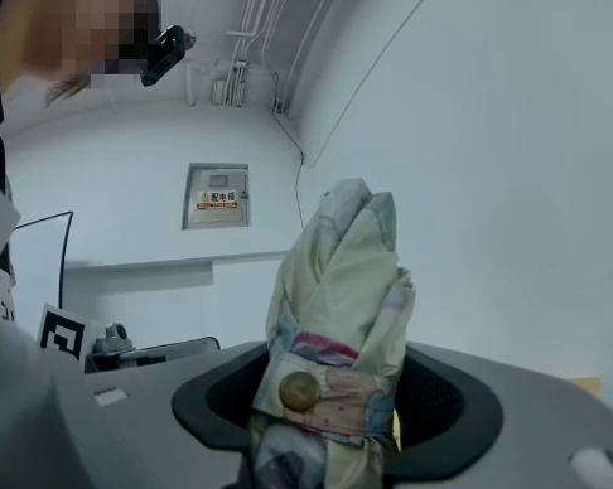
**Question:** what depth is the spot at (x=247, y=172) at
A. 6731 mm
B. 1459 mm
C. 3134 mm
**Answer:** B

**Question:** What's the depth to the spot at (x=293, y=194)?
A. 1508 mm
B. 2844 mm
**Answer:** A

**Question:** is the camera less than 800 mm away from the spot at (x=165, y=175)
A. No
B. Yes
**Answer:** A

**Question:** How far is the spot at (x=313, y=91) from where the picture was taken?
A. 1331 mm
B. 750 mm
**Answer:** A

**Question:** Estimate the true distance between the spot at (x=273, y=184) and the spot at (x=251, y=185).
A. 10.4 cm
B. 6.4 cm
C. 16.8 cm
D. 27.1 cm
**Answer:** C

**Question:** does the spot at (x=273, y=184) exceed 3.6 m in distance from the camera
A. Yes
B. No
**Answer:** B

